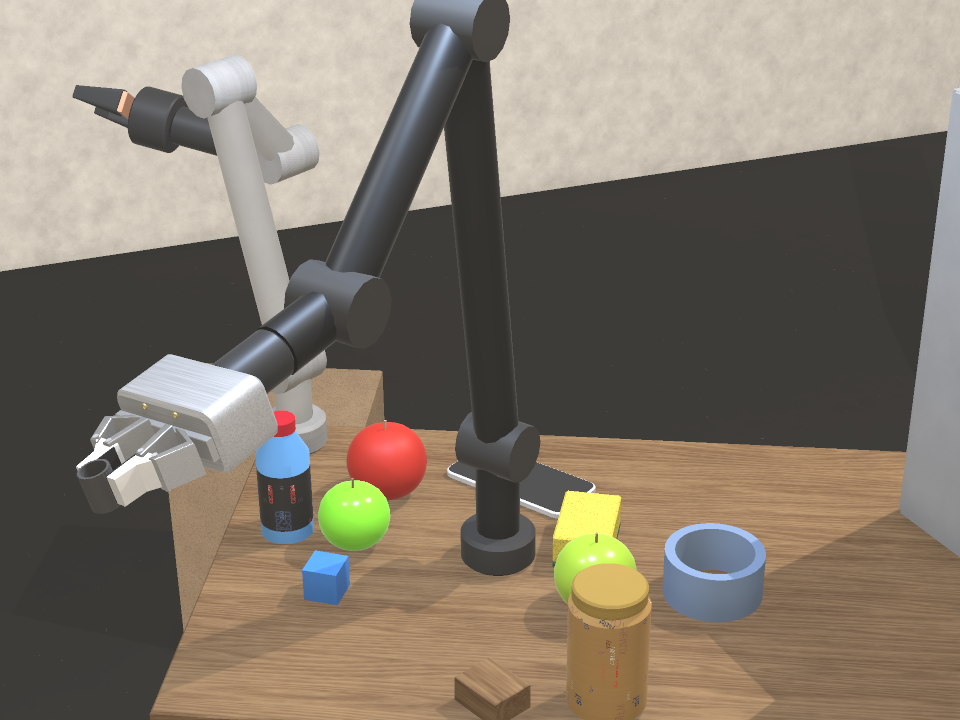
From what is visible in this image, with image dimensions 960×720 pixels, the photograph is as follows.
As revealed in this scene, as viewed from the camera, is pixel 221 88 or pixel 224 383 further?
pixel 221 88

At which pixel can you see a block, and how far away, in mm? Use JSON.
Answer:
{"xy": [326, 577], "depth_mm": 1641}

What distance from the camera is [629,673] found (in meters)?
1.467

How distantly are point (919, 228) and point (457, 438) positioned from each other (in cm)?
336.9

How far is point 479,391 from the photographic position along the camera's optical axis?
1604mm

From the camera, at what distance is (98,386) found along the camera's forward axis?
3.998 meters

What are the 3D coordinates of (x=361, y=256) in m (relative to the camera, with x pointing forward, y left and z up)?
(1.329, 0.091, 0.079)

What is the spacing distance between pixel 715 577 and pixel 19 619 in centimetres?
195.1

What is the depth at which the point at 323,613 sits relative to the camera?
1642 mm

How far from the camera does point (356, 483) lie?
5.651 feet

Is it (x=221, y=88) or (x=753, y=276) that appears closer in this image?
(x=221, y=88)

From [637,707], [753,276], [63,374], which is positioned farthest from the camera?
[753,276]

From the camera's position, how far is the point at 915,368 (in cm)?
404.8

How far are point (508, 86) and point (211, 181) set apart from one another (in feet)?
2.846

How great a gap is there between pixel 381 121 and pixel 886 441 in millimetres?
1726

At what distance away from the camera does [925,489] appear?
5.714 feet

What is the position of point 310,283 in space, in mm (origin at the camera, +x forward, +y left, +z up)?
(1321, 129, 58)

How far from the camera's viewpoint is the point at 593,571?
147.8cm
